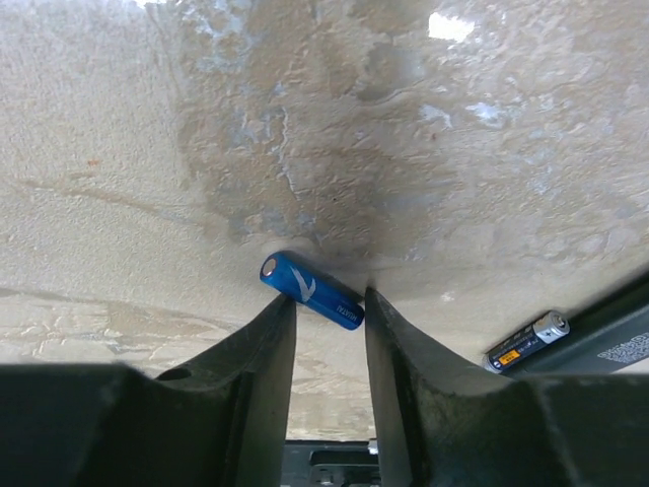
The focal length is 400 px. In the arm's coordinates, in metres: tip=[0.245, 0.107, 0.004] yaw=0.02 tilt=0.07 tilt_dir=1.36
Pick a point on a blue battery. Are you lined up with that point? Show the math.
Blue battery: pixel (287, 274)
Where the gripper would land: (328, 297)
Error right in the image ~ -0.013 m
Error up in the image ~ 0.021 m
Image right, in the arm's axes = (cos(yaw), sin(yaw)) = (cos(0.02), sin(0.02)) = (1.000, 0.020)
Image up, in the arm's axes = (-sin(yaw), cos(yaw)) = (-0.020, 1.000)
Move = error right * image right + error up * image up = -0.013 * (1.000, 0.020) + 0.021 * (-0.020, 1.000) = (-0.013, 0.021) m
Goal = tip + move = (0.245, 0.107) + (-0.013, 0.021) = (0.232, 0.128) m
Length of the move = sqrt((-0.013)**2 + 0.021**2) = 0.025 m
Lined up (within 0.02 m)? 0.025 >= 0.02, so no
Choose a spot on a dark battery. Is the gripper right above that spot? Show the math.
Dark battery: pixel (551, 327)
Where the gripper would land: (328, 297)
Error right in the image ~ 0.088 m
Error up in the image ~ -0.014 m
Image right, in the arm's axes = (cos(yaw), sin(yaw)) = (cos(0.02), sin(0.02)) = (1.000, 0.020)
Image up, in the arm's axes = (-sin(yaw), cos(yaw)) = (-0.020, 1.000)
Move = error right * image right + error up * image up = 0.088 * (1.000, 0.020) + (-0.014) * (-0.020, 1.000) = (0.088, -0.012) m
Goal = tip + move = (0.245, 0.107) + (0.088, -0.012) = (0.333, 0.095) m
Length of the move = sqrt(0.088**2 + (-0.012)**2) = 0.089 m
Lined up (within 0.02 m)? 0.089 >= 0.02, so no
